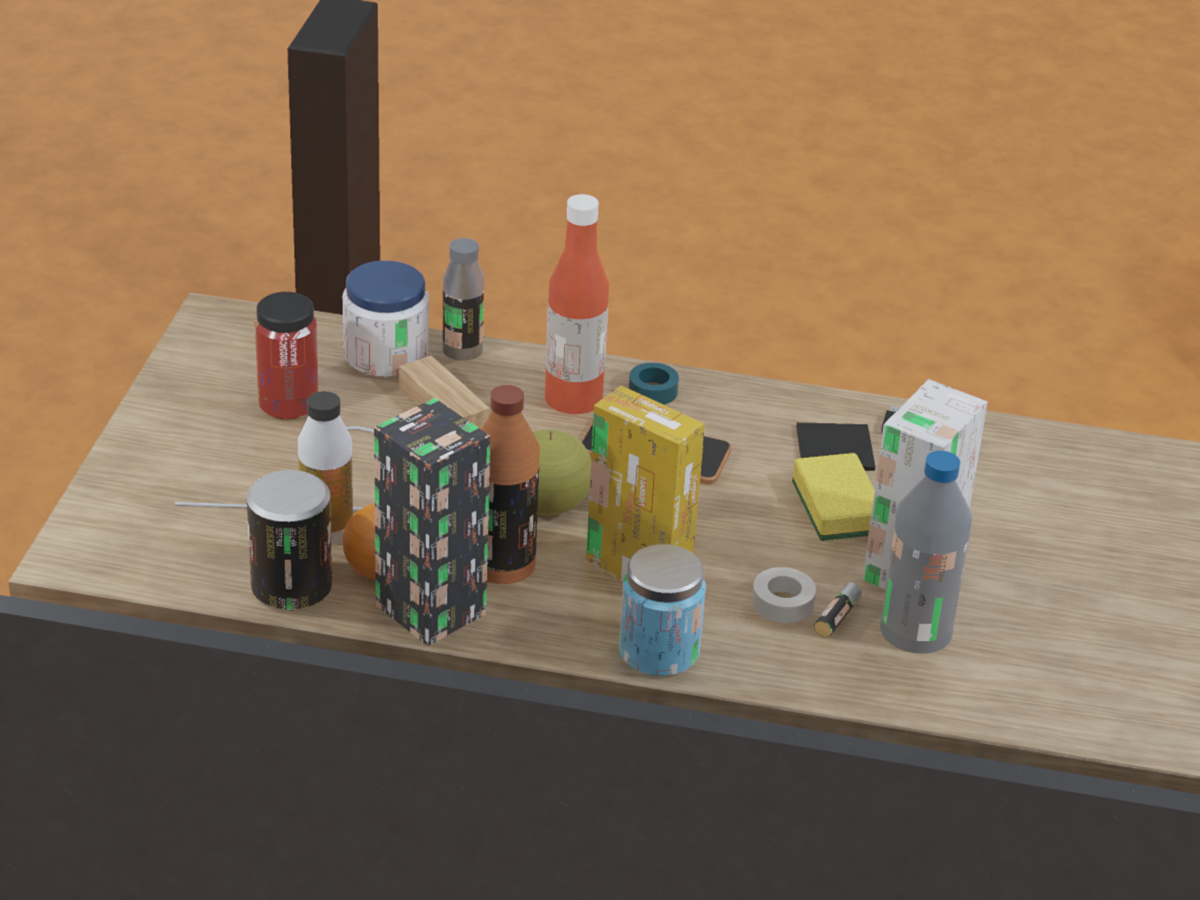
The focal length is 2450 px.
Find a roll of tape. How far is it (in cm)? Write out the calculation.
Position in the image: (783, 605)
Opposite edges: (753, 591), (814, 598)
Apparent size = sqrt((814 - 753)^2 + (598 - 591)^2) = 61 px
True size: about 5.6 cm
Depth = focal length * true size / apparent size = 2450 * 5.6 / 61 = 224.9 cm
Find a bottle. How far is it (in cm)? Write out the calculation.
Position in the image: (577, 315)
Opposite edges: (548, 303), (607, 305)
Apparent size = sqrt((607 - 548)^2 + (305 - 303)^2) = 59 px
True size: about 5.8 cm
Depth = focal length * true size / apparent size = 2450 * 5.8 / 59 = 240.8 cm
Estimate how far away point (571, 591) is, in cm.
226.2
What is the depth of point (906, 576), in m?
2.170
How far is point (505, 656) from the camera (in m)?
2.185
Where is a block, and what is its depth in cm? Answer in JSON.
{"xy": [441, 386], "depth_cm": 247.4}
